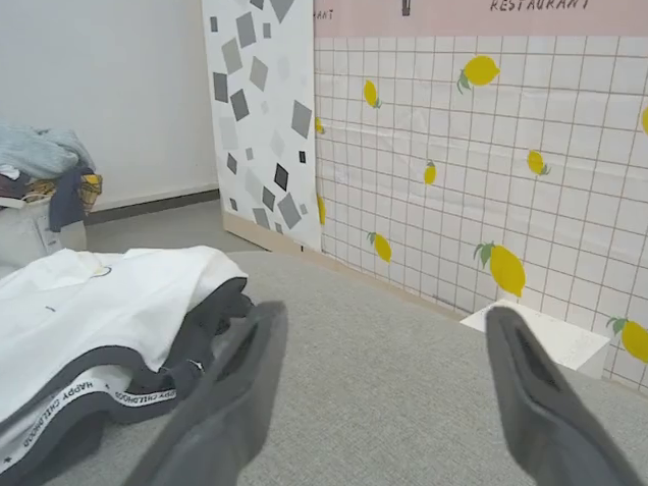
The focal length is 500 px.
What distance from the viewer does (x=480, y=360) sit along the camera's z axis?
14.99 inches

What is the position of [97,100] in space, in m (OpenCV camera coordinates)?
(-0.774, -0.488, 1.806)

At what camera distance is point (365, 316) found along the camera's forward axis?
17.88 inches

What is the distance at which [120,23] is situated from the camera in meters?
1.779

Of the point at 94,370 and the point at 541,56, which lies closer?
the point at 94,370

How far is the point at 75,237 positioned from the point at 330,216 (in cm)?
74.2

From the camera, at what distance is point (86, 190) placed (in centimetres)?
145.1

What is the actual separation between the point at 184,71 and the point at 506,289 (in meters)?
1.518

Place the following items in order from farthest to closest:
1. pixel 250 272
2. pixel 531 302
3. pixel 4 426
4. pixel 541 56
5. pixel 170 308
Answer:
pixel 531 302
pixel 541 56
pixel 250 272
pixel 170 308
pixel 4 426

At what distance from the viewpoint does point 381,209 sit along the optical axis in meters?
1.170

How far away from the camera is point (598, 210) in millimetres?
780

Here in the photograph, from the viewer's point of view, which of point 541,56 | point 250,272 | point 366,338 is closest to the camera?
point 366,338

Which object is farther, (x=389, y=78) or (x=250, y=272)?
(x=389, y=78)

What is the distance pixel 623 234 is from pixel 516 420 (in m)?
0.808

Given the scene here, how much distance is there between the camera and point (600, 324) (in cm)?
81.7

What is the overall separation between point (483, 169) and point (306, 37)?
569 mm

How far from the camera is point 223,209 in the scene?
1758 millimetres

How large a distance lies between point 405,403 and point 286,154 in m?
1.143

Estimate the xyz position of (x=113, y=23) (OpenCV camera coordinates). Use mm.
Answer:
(-701, -732, 1764)

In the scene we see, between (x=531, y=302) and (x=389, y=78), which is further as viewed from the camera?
(x=389, y=78)

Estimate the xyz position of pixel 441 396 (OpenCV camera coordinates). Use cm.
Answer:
(8.1, 10.6, 33.2)

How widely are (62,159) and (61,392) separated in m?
1.271

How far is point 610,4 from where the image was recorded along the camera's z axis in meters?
0.704
